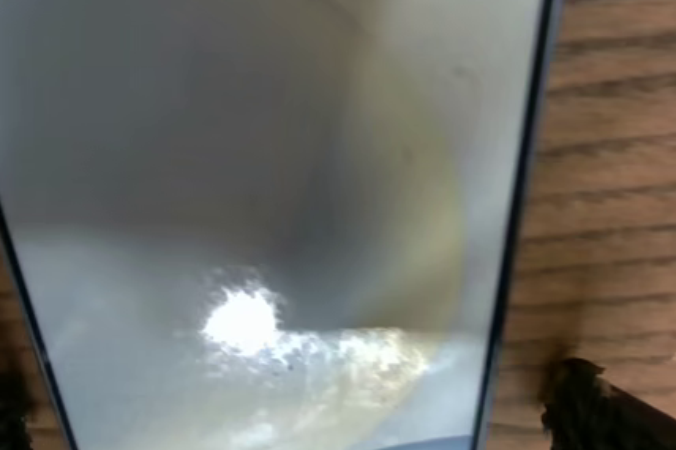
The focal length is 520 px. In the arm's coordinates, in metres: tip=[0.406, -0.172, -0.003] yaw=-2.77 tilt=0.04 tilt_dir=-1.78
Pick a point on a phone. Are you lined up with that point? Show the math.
Phone: pixel (248, 100)
Going straight down, the gripper lands at: (268, 401)
Gap right in the picture ≈ -0.003 m
Gap up in the picture ≈ 0.057 m
Picture right, in the arm's axes = (cos(yaw), sin(yaw)) = (cos(-2.77), sin(-2.77)) = (-0.932, -0.363)
Picture up, in the arm's axes = (-sin(yaw), cos(yaw)) = (0.363, -0.932)
Move = gap right × picture right + gap up × picture up = -0.003 × (-0.932, -0.363) + 0.057 × (0.363, -0.932) = (0.023, -0.052) m
Goal = tip + move = (0.406, -0.172) + (0.023, -0.052) = (0.429, -0.224) m
Distance to move = √(0.023² + (-0.052)²) = 0.057 m
Lined up (within 0.02 m)? 0.057 ≥ 0.02, so no
